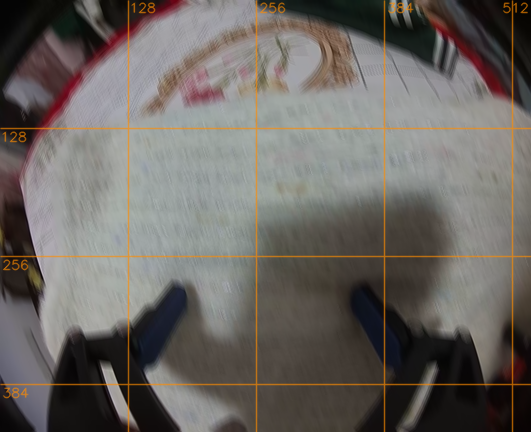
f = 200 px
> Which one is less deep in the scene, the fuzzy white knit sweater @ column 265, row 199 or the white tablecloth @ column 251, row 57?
fuzzy white knit sweater
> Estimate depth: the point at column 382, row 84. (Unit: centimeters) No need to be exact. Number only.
15
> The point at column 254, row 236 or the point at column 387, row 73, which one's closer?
point at column 254, row 236
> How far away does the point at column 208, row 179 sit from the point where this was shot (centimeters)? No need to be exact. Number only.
13
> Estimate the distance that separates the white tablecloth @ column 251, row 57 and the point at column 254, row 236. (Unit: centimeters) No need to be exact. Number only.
20
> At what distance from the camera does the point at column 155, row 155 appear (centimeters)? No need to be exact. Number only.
14
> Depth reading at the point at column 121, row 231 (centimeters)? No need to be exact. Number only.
13
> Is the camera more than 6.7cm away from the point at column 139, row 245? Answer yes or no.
yes
